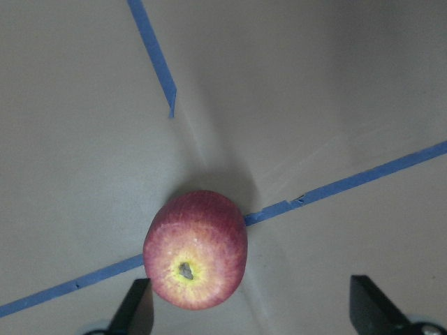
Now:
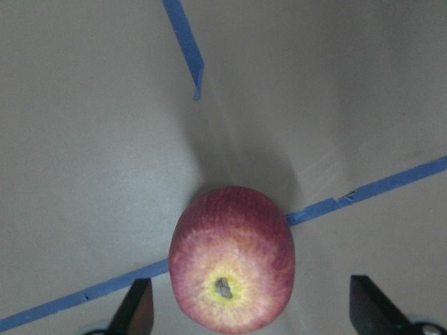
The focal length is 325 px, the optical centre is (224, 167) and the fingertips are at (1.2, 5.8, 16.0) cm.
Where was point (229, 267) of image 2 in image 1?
[190, 253]
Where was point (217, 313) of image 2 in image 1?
[181, 291]
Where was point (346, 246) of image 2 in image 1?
[298, 241]
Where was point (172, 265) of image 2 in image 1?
[145, 252]
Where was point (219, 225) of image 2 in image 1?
[182, 219]
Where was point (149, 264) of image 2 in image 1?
[131, 256]
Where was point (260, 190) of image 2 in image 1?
[224, 194]
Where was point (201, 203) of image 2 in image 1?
[171, 203]
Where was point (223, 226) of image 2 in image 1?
[185, 220]
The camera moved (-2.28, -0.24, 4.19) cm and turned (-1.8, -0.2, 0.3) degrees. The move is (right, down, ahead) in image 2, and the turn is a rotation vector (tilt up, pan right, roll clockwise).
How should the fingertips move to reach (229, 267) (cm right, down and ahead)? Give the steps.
Same point in image 1: (190, 253)
Lens distortion: small
Corrected for the turn = (190, 253) rotated by (1.8, 0.2, -0.3) degrees = (192, 242)
Parallax in x = 192 - 229 = -37 px
Pixels from centre = 192 - 224 = -32 px
Depth = (focal length * move right - pixels from centre * move ahead) / parallax = (325 * (-2.28) - (-32) * 4.19) / (-37) = (-741 - (-134.08)) / (-37) = -606.92 / (-37) = 16.4 cm
Right of the camera = (x - centre x) * depth / focal length = (229 - 224) * 16.4 / 325 = 0.3 cm
Down from the camera = (y - centre y) * depth / focal length = (267 - 167) * 16.4 / 325 = 5.0 cm
Offset = (right, down, depth) - fingertips = (0.3, 5.0, 16.4) - (1.2, 5.8, 16.0) = (-0.9, -0.8, 0.4) cm
Between the fingers? yes
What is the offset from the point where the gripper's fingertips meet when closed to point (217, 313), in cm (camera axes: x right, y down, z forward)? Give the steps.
Same point in image 1: (181, 291)
Lens distortion: small
Corrected for the turn = (181, 291) rotated by (1.8, 0.2, -0.3) degrees = (183, 280)
Parallax in x = 183 - 217 = -34 px
Pixels from centre = 183 - 224 = -41 px
Depth = (focal length * move right - pixels from centre * move ahead) / parallax = (325 * (-2.28) - (-41) * 4.19) / (-34) = (-741 - (-171.79)) / (-34) = -569.21 / (-34) = 16.7 cm
Right of the camera = (x - centre x) * depth / focal length = (217 - 224) * 16.7 / 325 = -0.4 cm
Down from the camera = (y - centre y) * depth / focal length = (313 - 167) * 16.7 / 325 = 7.5 cm
Offset = (right, down, depth) - fingertips = (-0.4, 7.5, 16.7) - (1.2, 5.8, 16.0) = (-1.6, 1.7, 0.7) cm
Between the fingers? maybe
